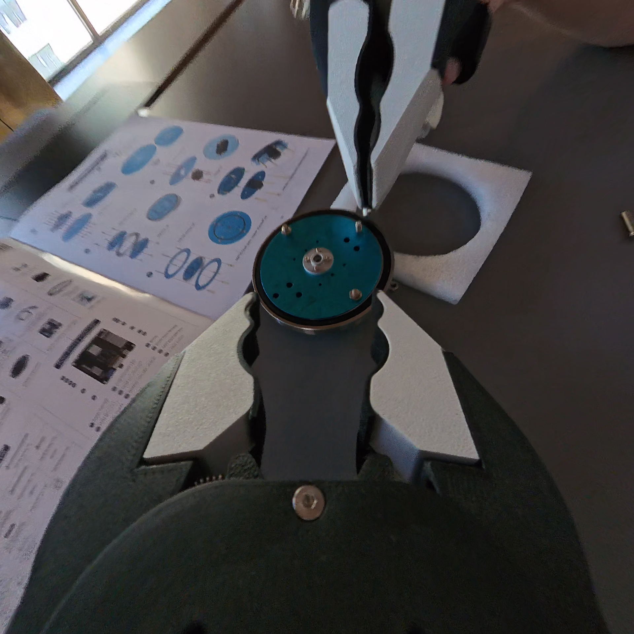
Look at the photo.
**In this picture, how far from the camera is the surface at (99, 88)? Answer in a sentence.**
The image puts the surface at (99, 88) at a depth of 0.397 meters.

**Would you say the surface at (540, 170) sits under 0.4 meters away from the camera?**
Yes.

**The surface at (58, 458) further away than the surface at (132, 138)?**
No.

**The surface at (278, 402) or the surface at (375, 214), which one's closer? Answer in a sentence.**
In the depth comparison of the surface at (375, 214) and the surface at (278, 402), the closer one is the surface at (278, 402).

